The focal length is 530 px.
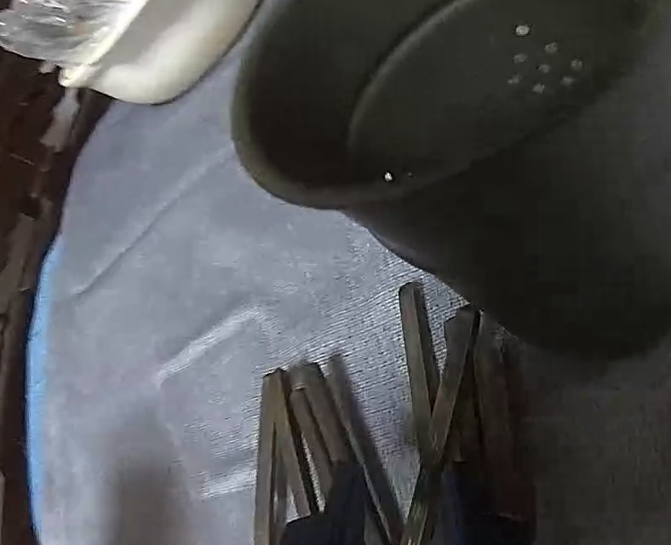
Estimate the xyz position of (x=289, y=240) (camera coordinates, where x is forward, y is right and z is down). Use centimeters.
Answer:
(22.5, -2.0, -1.4)

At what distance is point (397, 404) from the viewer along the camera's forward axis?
0.532ft

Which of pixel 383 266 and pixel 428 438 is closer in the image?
pixel 428 438

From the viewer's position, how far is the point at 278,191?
0.072m

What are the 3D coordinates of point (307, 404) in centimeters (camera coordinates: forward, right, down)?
(17.6, -1.0, 4.5)

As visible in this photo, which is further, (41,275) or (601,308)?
(41,275)

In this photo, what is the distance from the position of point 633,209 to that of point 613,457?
0.249ft

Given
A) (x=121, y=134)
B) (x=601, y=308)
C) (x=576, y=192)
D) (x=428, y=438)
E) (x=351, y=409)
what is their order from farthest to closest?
(x=121, y=134) > (x=351, y=409) > (x=428, y=438) > (x=601, y=308) > (x=576, y=192)

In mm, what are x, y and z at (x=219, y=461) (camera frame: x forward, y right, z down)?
(207, -51, 78)

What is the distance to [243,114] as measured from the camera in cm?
8.9

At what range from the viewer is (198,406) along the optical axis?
22.8 centimetres

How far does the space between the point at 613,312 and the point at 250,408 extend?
0.149 m

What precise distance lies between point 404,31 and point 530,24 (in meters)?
0.028

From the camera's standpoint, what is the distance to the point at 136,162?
378mm

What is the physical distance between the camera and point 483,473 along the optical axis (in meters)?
0.131

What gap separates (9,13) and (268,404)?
0.347 meters

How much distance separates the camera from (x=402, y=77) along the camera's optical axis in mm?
112

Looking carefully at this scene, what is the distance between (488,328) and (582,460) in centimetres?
4.8

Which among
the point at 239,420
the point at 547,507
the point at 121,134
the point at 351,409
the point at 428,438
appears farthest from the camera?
the point at 121,134

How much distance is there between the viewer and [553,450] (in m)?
0.125

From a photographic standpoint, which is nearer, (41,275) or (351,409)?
(351,409)

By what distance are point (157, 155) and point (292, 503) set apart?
0.896ft

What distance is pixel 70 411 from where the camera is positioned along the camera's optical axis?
31.9cm
